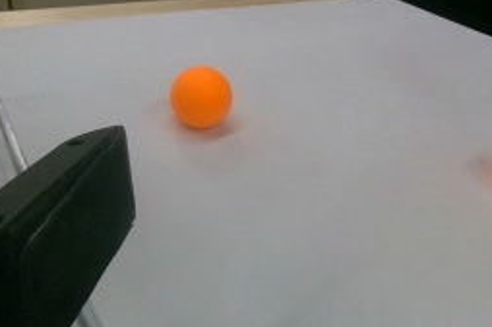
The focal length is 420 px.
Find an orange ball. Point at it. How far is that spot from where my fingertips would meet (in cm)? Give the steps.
Where the fingertips would meet: at (324, 142), depth ~ 11.4 cm
Orange ball: at (202, 88), depth ~ 26.2 cm
Forward = object depth - fingertip depth = 26.2 - 11.4 = 14.8 cm
Right of the fingertips ~ -6.3 cm
Down from the fingertips ~ -2.4 cm
Distance = sqrt(forward**2 + right**2 + down**2) = sqrt(14.8**2 + (-6.3)**2 + (-2.4)**2) = 16.3 cm
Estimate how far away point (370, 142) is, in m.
0.30
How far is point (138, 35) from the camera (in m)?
0.39
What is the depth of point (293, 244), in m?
0.21
